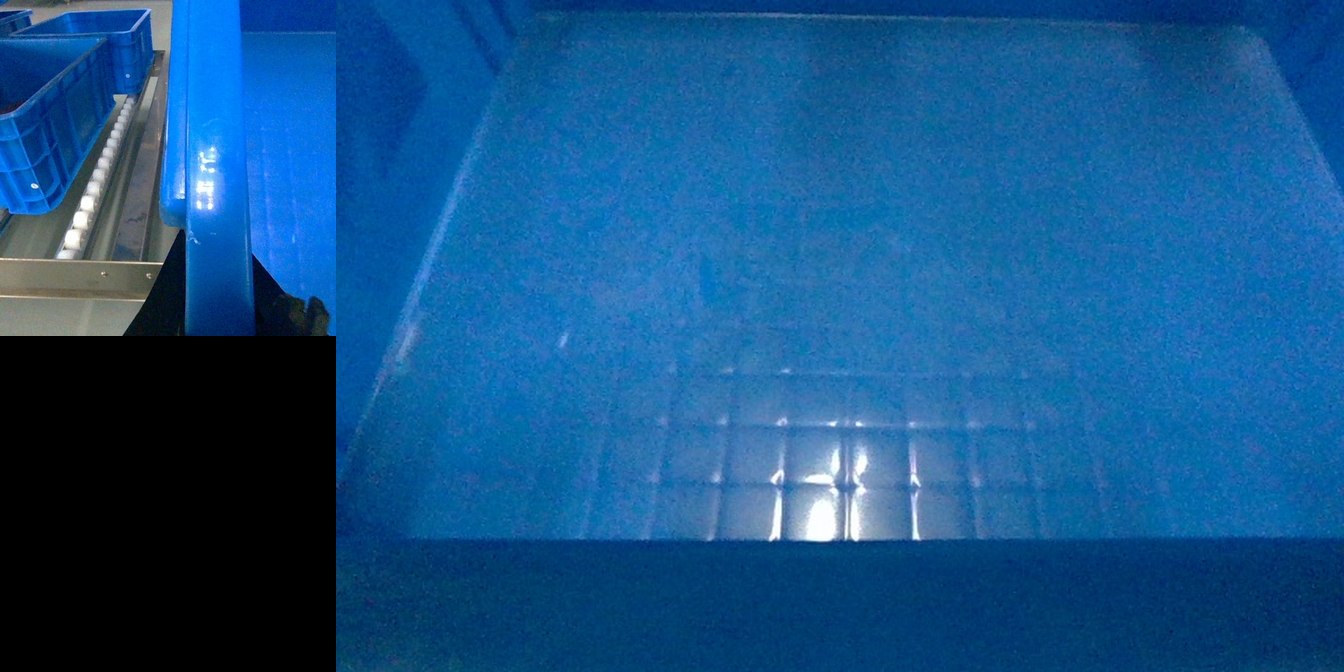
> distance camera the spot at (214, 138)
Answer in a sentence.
The range from the camera to the spot at (214, 138) is 72 mm.
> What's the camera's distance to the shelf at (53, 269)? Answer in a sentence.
From where the picture was taken, the shelf at (53, 269) is about 363 mm away.
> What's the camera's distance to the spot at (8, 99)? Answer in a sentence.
From the viewpoint of this photo, the spot at (8, 99) is 784 mm away.
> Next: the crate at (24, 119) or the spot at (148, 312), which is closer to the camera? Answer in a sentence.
When the crate at (24, 119) and the spot at (148, 312) are compared by distance to the camera, the closer is the spot at (148, 312).
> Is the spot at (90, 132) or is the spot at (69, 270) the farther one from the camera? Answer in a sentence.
Comparing how far the spot at (90, 132) and the spot at (69, 270) are from the camera, the farther is the spot at (90, 132).
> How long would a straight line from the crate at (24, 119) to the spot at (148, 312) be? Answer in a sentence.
The real-world distance between the crate at (24, 119) and the spot at (148, 312) is approximately 363 mm.
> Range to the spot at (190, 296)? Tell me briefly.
The spot at (190, 296) sits 62 mm from the camera.
